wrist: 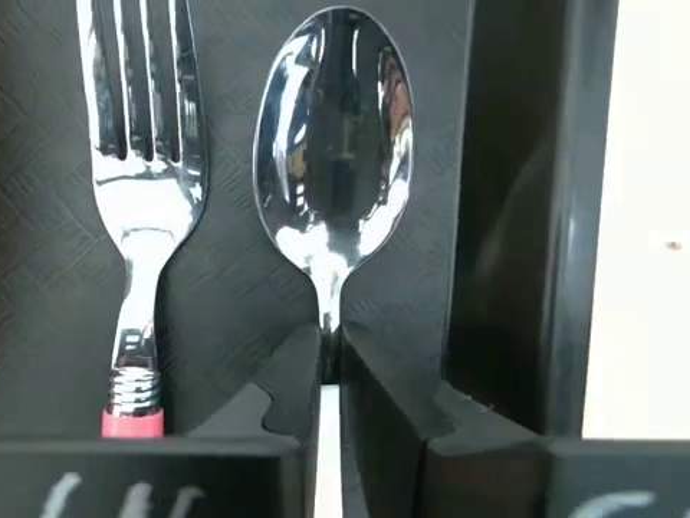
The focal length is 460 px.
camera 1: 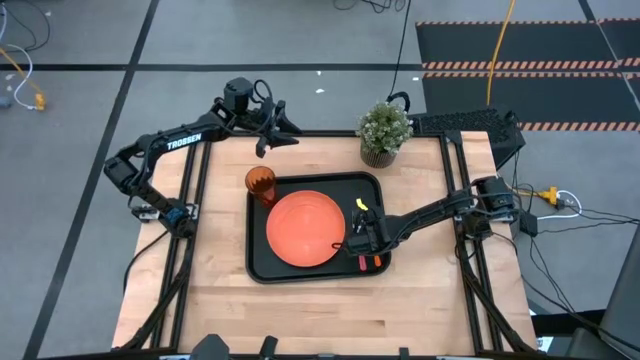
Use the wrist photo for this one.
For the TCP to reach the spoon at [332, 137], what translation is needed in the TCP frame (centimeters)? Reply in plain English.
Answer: My fingers reach the spoon at [332, 137] once I move 0.0 cm right, 4.6 cm up and 0.6 cm forward.
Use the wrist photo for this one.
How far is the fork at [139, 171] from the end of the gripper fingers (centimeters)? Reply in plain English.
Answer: The straight-line distance between the gripper tips and the fork at [139, 171] is 5.8 cm.
